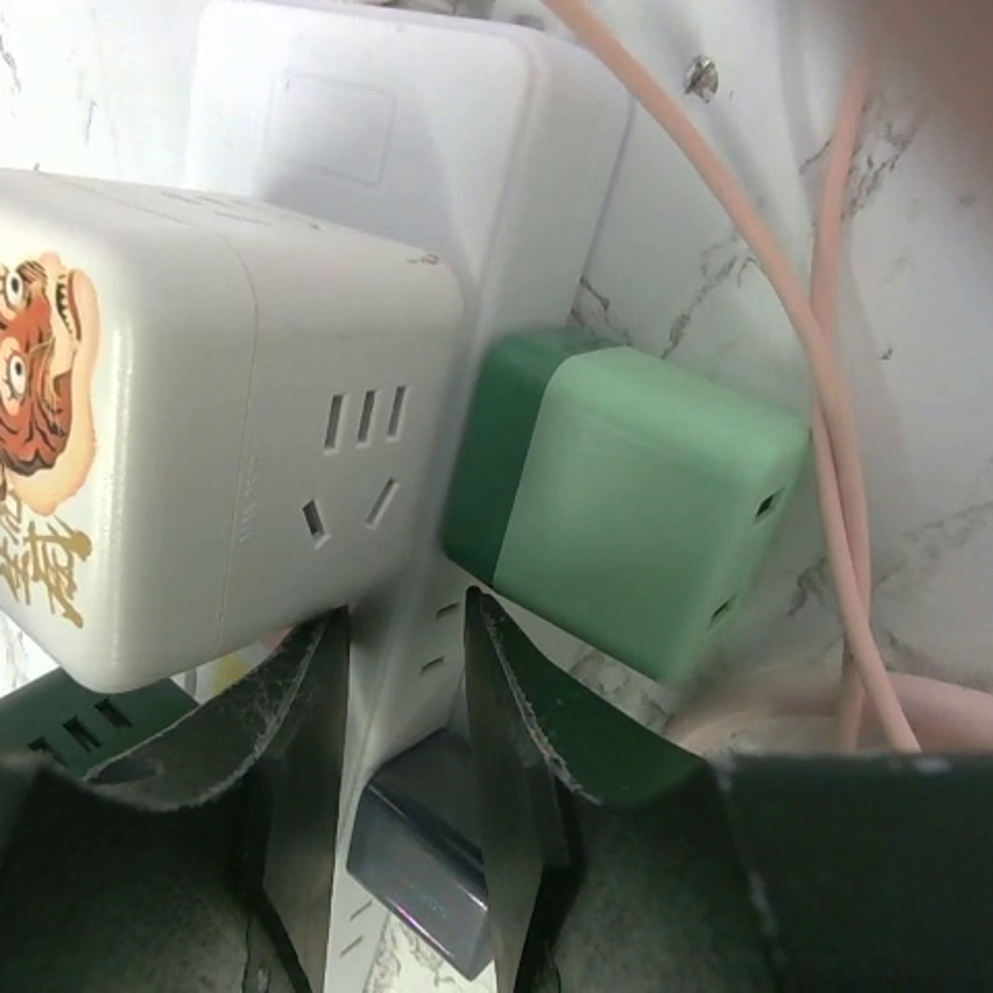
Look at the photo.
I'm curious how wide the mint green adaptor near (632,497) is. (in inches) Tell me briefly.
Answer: About 1.8 in across.
